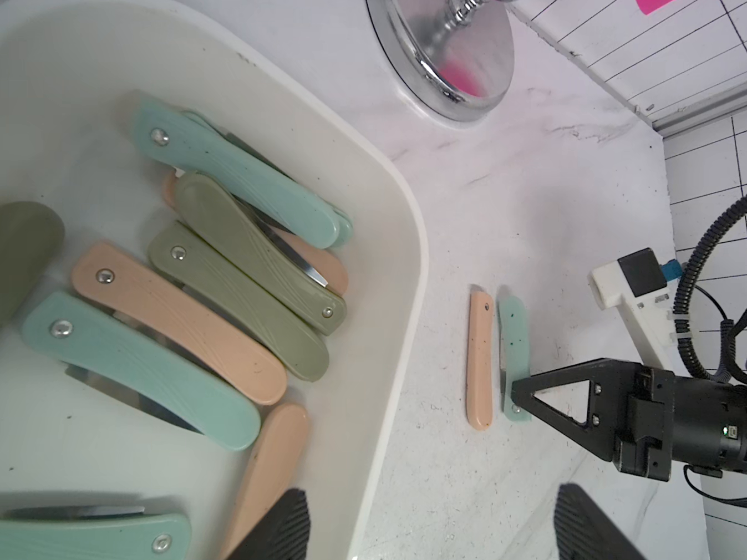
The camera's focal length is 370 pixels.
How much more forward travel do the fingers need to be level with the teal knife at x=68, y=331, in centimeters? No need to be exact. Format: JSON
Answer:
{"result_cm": 6}
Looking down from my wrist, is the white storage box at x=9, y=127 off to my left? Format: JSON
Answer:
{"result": true}
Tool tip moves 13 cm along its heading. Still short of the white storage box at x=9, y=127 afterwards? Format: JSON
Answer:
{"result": false}
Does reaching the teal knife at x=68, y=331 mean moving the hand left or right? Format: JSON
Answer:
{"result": "left"}
